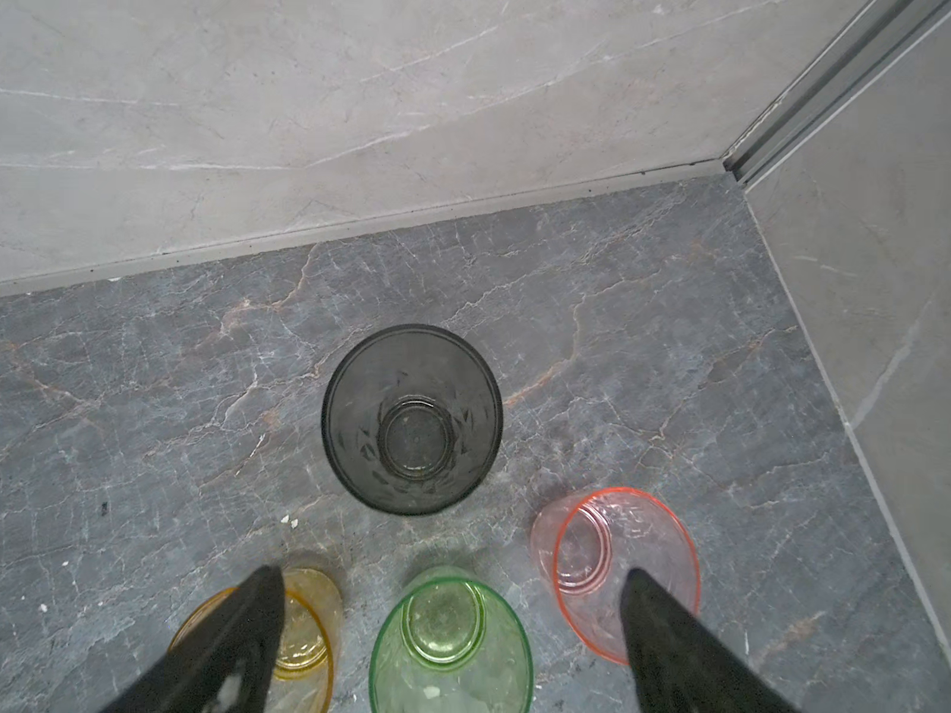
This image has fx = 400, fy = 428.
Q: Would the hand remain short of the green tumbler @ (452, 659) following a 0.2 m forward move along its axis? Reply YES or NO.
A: NO
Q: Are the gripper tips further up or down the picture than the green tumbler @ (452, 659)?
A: up
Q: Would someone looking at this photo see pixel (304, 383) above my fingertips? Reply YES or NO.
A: YES
